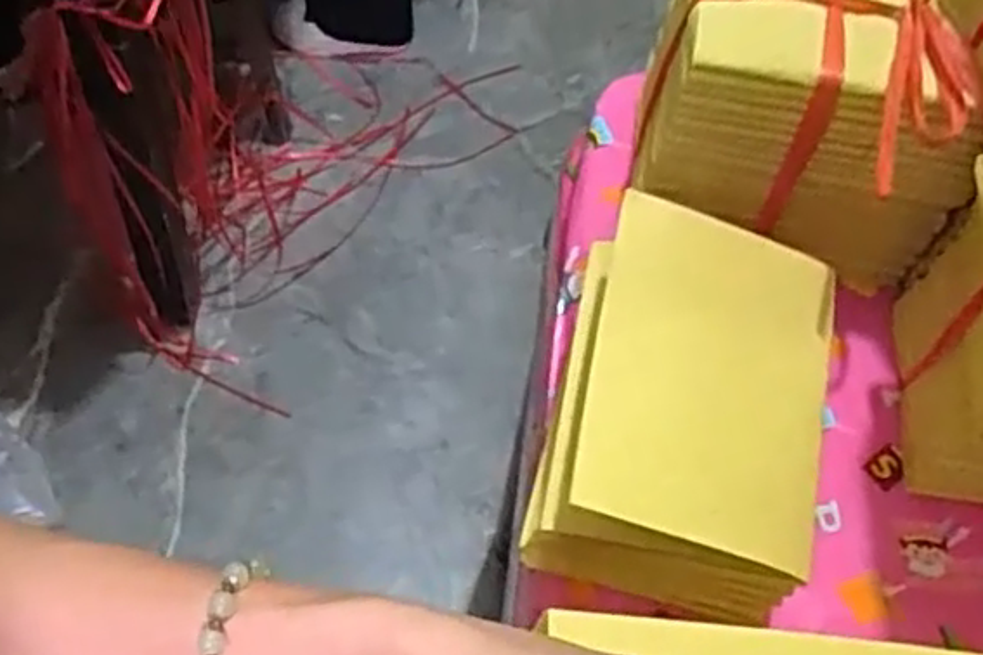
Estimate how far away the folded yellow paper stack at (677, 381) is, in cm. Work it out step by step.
Endpoints: (743, 230), (653, 601)
Physical size ≈ 17.7 cm
Size in pixels = √((743 − 653)² + (601 − 230)²) = 382 px
Focal length ≈ 1010 px
Distance from the camera = focal length × physical size ÷ size in pixels = 1010 × 17.7 ÷ 382 = 46.8 cm
